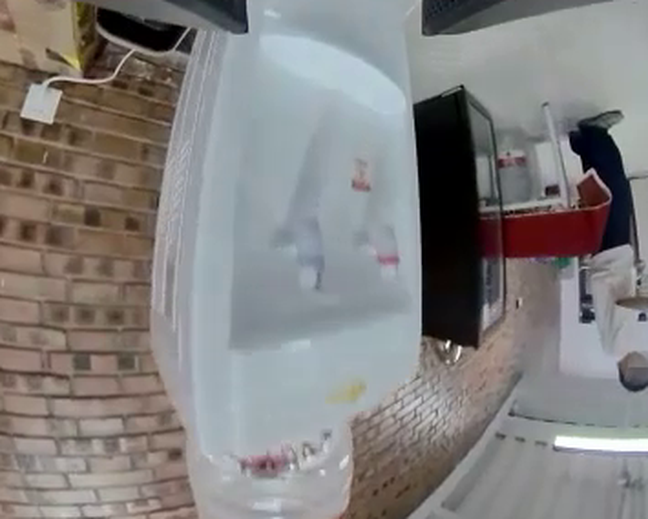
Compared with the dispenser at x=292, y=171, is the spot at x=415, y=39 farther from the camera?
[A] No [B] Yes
[B] Yes
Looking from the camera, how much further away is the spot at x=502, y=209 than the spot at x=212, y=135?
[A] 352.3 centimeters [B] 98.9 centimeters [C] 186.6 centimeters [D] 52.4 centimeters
[B] 98.9 centimeters
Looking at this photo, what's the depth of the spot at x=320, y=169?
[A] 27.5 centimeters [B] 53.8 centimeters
[A] 27.5 centimeters
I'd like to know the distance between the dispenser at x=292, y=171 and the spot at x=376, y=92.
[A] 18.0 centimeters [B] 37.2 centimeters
[A] 18.0 centimeters
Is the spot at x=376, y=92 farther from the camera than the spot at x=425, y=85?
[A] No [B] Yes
[A] No
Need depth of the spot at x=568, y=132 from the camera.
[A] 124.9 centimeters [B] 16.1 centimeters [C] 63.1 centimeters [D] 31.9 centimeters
[A] 124.9 centimeters
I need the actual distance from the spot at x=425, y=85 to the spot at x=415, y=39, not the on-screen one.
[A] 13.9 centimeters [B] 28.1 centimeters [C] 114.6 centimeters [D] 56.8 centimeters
[B] 28.1 centimeters
